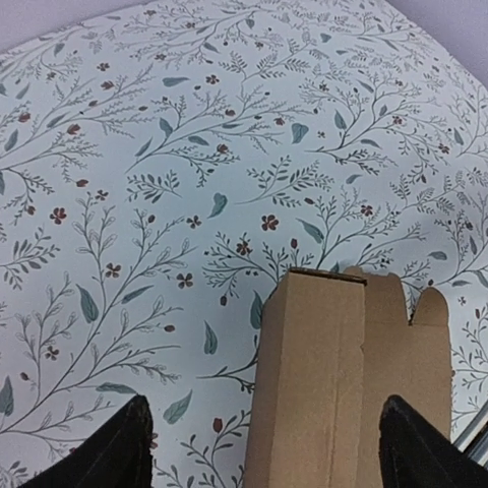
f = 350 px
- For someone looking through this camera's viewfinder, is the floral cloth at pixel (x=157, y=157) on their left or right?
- left
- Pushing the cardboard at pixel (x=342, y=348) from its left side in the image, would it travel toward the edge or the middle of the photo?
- the edge
